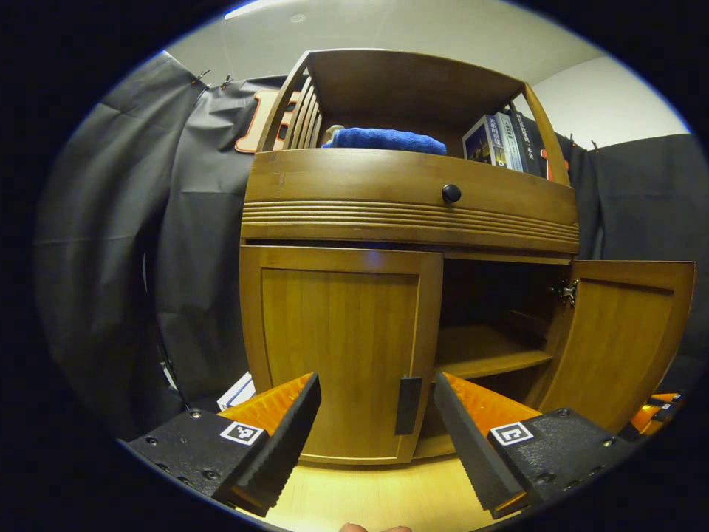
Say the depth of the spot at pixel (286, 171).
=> roughly 27.8 centimetres
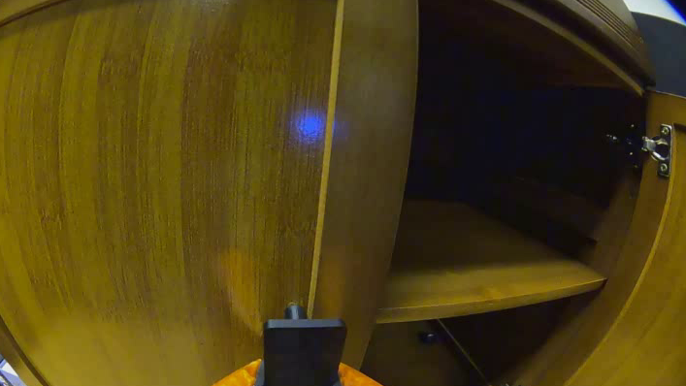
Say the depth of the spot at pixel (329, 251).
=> roughly 13.5 centimetres
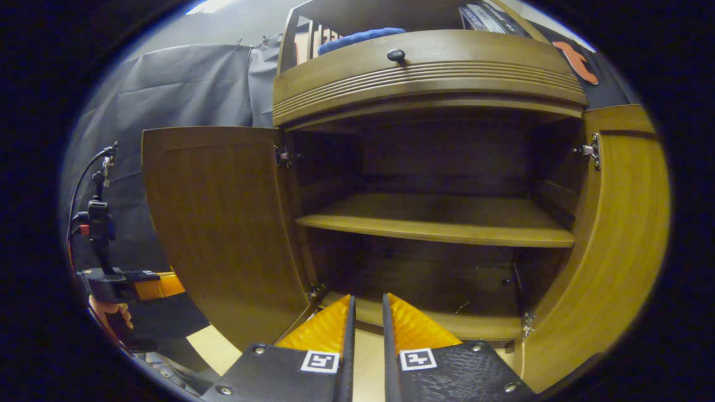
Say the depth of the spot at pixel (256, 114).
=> roughly 70.2 centimetres
